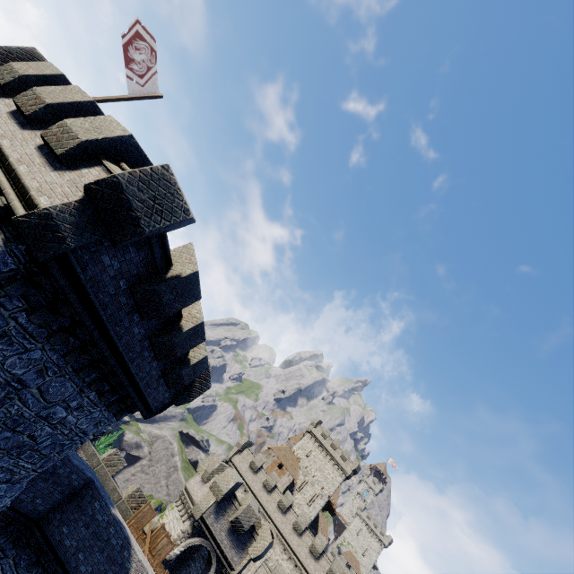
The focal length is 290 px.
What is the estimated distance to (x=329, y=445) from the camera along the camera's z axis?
55.1 metres

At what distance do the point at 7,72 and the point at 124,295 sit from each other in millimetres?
8567

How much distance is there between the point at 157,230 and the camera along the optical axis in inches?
257

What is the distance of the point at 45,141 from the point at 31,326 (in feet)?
15.2

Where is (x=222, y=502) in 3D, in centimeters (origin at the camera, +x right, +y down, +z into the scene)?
(-489, 1646, 2191)

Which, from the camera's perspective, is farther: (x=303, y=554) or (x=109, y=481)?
(x=303, y=554)

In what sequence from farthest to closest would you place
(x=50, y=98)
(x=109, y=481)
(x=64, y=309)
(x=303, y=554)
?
(x=303, y=554) > (x=109, y=481) > (x=50, y=98) > (x=64, y=309)

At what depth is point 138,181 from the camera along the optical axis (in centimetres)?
631

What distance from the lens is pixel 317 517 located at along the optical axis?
186ft

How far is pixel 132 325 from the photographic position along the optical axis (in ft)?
28.3

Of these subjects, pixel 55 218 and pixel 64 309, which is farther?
pixel 64 309

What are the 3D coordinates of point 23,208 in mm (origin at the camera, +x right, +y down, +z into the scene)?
(-5457, -1627, 5949)

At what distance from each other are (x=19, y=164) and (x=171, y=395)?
10338 millimetres

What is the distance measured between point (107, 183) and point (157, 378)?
807cm

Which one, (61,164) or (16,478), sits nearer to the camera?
(61,164)

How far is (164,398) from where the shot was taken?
12977mm

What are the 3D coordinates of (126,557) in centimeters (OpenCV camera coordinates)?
(-862, 1457, 1546)

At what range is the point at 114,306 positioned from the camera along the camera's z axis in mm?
7727

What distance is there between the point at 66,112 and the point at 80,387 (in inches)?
332

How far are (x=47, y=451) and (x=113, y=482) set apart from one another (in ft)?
38.0

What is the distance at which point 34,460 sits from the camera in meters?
10.2

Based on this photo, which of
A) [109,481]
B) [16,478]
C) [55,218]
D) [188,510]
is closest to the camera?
[55,218]

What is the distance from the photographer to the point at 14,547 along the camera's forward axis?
14023 millimetres
